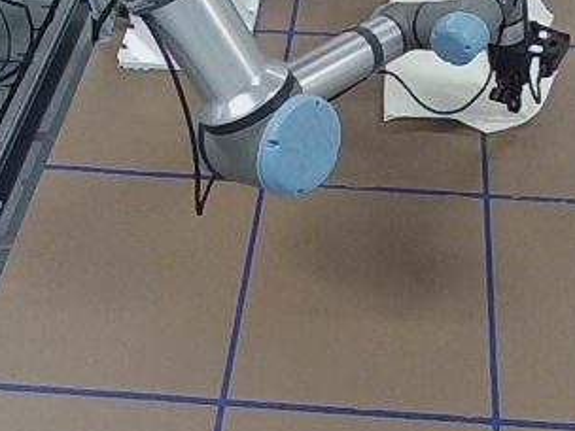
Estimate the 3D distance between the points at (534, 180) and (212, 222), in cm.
57.8
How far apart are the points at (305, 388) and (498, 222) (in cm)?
43.9
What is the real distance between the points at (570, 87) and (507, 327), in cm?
55.7
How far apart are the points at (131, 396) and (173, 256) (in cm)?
24.1
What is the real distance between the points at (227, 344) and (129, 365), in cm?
14.9
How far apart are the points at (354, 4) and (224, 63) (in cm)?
88.0
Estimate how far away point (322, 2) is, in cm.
154.5
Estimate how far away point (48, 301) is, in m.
1.118
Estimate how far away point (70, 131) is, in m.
1.318
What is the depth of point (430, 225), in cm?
120.5
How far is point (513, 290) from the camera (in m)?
1.132
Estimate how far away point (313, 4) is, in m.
1.542
